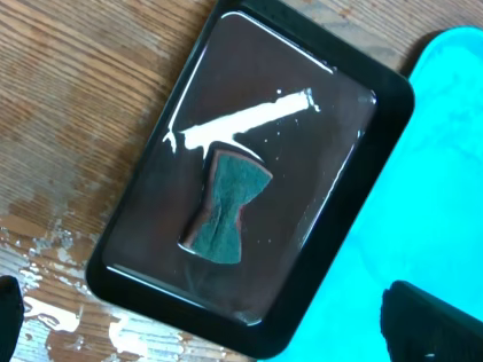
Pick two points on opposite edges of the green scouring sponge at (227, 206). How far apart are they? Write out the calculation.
True span ≈ 9.6 cm
Endpoints: (207, 259), (246, 157)
Span in pixels = √((246 - 207)² + (259 - 157)²) = 109 px
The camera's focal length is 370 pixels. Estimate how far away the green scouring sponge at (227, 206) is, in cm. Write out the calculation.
Distance = focal length · true span / span in pixels = 370 · 9.6 / 109 = 32.6 cm
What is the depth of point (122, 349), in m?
0.343
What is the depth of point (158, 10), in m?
0.308
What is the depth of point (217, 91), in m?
0.322
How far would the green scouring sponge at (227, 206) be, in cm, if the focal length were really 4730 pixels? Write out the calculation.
Distance = focal length · true span / span in pixels = 4730 · 9.6 / 109 = 416.6 cm
